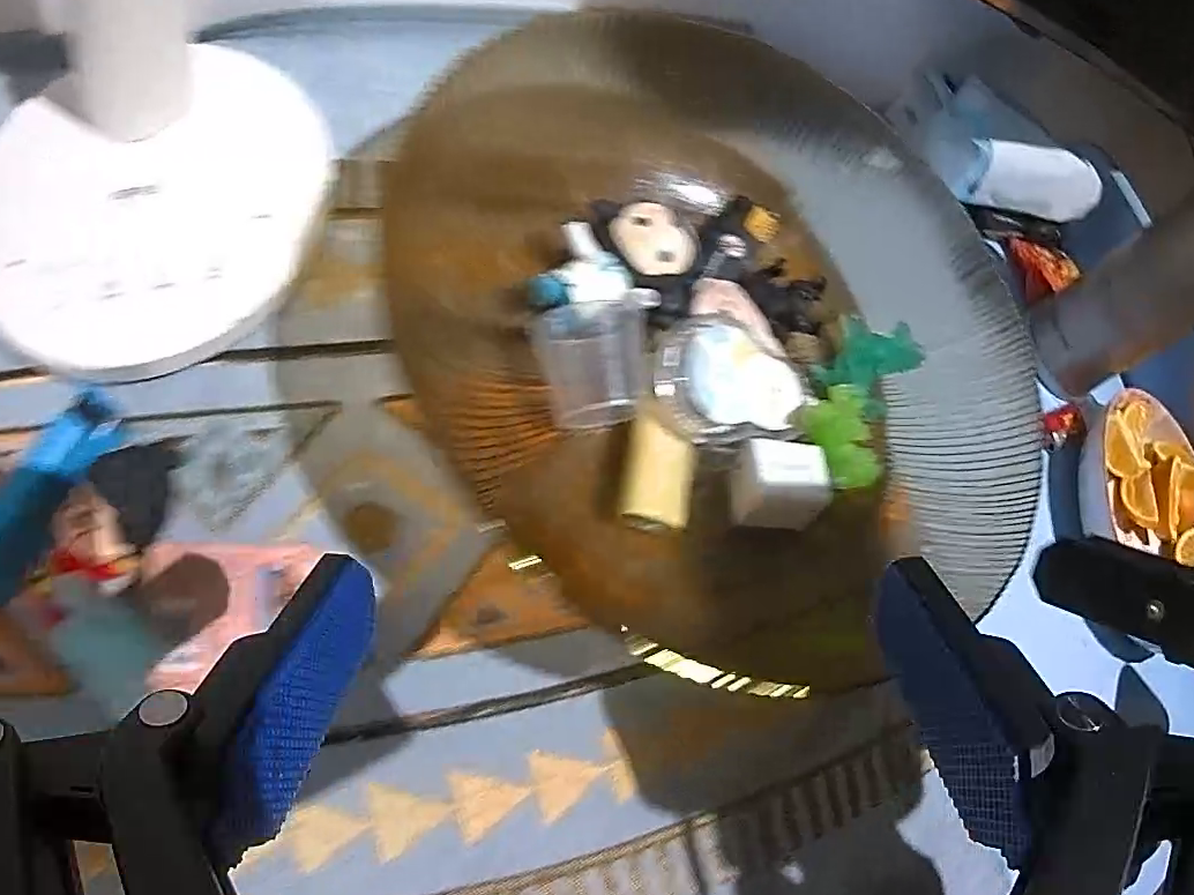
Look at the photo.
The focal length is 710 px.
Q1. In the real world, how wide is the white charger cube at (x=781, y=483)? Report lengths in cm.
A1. about 4.0 centimetres

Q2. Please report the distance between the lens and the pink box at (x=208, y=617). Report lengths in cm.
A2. about 16.8 centimetres

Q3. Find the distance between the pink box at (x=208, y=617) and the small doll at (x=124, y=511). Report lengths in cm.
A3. about 3.9 centimetres

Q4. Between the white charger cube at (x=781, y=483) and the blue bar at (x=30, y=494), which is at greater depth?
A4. the white charger cube

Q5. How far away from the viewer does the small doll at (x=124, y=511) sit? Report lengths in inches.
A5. about 6.5 inches

